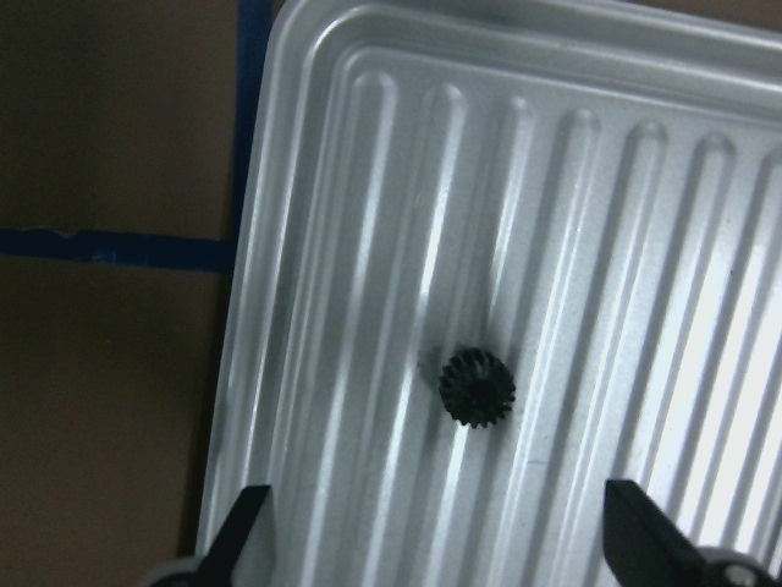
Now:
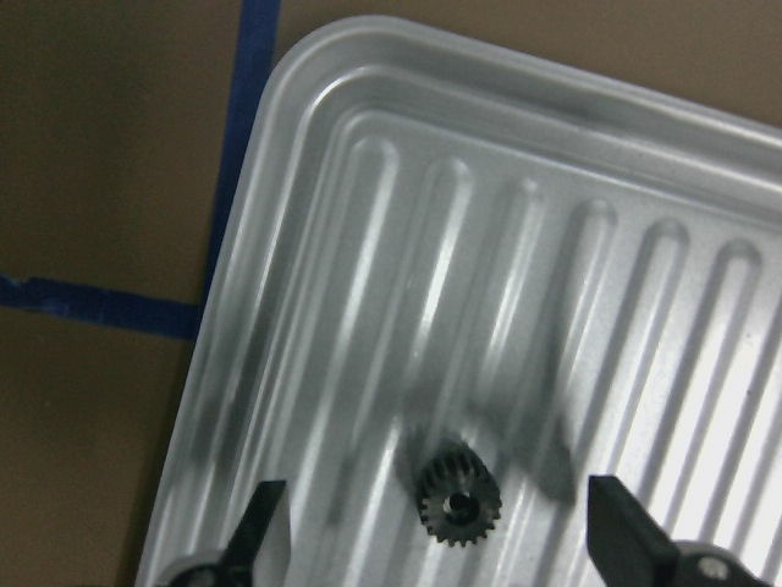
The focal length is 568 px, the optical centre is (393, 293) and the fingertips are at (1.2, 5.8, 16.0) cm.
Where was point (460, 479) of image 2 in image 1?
[477, 369]
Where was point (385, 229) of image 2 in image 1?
[390, 155]
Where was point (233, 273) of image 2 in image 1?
[260, 207]
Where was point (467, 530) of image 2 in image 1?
[486, 412]
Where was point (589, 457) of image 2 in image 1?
[591, 343]
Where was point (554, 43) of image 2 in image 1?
out of view
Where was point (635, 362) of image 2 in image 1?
[627, 254]
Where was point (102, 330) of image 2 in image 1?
[147, 272]
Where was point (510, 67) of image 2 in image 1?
out of view
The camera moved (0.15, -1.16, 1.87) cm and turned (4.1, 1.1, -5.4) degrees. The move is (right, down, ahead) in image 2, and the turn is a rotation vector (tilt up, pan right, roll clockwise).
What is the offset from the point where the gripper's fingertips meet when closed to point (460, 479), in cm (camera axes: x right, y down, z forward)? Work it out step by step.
Same point in image 1: (477, 369)
Lens distortion: small
Without the rotation = (477, 369) rotated by (-4.1, -1.1, 5.4) degrees = (457, 418)
Parallax in y = 418 - 479 = -61 px
Pixels from centre = 418 - 293 = 125 px
Depth = (focal length * move down - pixels from centre * move ahead) / parallax = (568 * (-1.16) - 125 * 1.87) / (-61) = (-658.88 - 233.75) / (-61) = -892.63 / (-61) = 14.6 cm
Right of the camera = (x - centre x) * depth / focal length = (460 - 393) * 14.6 / 568 = 1.7 cm
Down from the camera = (y - centre y) * depth / focal length = (479 - 293) * 14.6 / 568 = 4.8 cm
Offset = (right, down, depth) - fingertips = (1.7, 4.8, 14.6) - (1.2, 5.8, 16.0) = (0.5, -1.0, -1.4) cm
Between the fingers? maybe
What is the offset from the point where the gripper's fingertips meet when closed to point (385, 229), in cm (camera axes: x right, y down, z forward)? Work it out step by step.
Same point in image 1: (390, 155)
Lens distortion: small
Without the rotation = (390, 155) rotated by (-4.1, -1.1, 5.4) degrees = (390, 197)
Parallax in y = 197 - 229 = -32 px
Pixels from centre = 197 - 293 = -96 px
Depth = (focal length * move down - pixels from centre * move ahead) / parallax = (568 * (-1.16) - (-96) * 1.87) / (-32) = (-658.88 - (-179.52)) / (-32) = -479.36 / (-32) = 15.0 cm
Right of the camera = (x - centre x) * depth / focal length = (385 - 393) * 15.0 / 568 = -0.2 cm
Down from the camera = (y - centre y) * depth / focal length = (229 - 293) * 15.0 / 568 = -1.7 cm
Offset = (right, down, depth) - fingertips = (-0.2, -1.7, 15.0) - (1.2, 5.8, 16.0) = (-1.4, -7.5, -1.0) cm
Between the fingers? no
